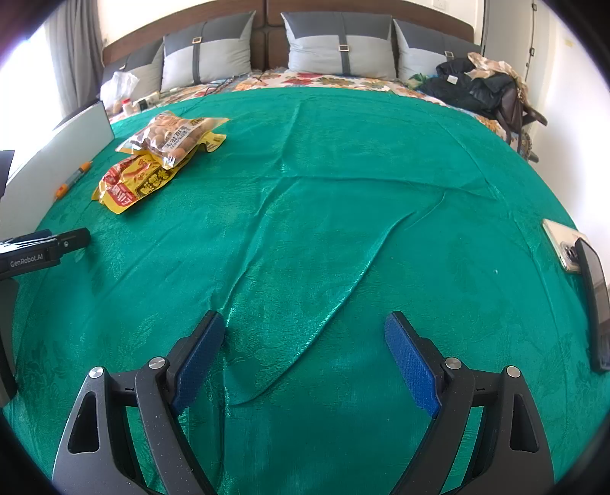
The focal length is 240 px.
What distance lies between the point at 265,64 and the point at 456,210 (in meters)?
1.36

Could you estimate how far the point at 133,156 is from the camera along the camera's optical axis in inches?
8.49

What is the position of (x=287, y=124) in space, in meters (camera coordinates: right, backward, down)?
(-0.019, -0.276, -0.166)

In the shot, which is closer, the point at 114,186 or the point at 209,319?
the point at 209,319

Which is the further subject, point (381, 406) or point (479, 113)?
point (479, 113)

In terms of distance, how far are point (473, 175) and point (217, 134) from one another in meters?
0.31

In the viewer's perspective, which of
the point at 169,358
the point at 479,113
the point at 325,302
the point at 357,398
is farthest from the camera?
the point at 479,113

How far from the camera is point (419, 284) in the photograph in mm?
129

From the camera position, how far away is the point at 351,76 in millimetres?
896

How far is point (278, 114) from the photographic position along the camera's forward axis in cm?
30.5

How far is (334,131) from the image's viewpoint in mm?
260

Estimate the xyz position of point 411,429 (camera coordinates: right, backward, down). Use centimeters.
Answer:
(5.2, -7.9, 8.5)

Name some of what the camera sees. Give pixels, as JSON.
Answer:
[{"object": "bag", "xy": [477, 88]}, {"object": "dark slab", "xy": [595, 301]}, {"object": "phone", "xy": [564, 248]}]

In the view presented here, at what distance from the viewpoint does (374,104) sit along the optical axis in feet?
1.13

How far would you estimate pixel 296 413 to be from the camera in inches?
3.50

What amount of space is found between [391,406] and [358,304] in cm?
5.8

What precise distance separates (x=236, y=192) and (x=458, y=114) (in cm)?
53.6

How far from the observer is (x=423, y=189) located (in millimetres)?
188
